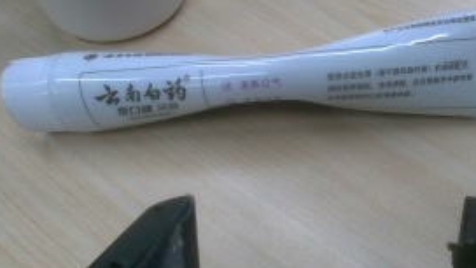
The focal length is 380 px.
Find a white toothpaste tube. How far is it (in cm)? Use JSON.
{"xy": [445, 65], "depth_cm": 13.3}
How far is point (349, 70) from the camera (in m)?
0.129
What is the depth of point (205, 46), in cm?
18.0
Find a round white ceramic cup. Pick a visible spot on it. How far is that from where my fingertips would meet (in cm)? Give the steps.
Where the fingertips would meet: pixel (321, 214), depth ~ 11.2 cm
Round white ceramic cup: pixel (100, 11), depth ~ 16.6 cm
Ahead = object depth - fingertip depth = 16.6 - 11.2 = 5.4 cm
Right of the fingertips ~ -9.3 cm
Down from the fingertips ~ -8.6 cm
Total distance = sqrt(ahead**2 + right**2 + down**2) = sqrt(5.4**2 + (-9.3)**2 + (-8.6)**2) = 13.8 cm
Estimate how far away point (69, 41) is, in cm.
18.6
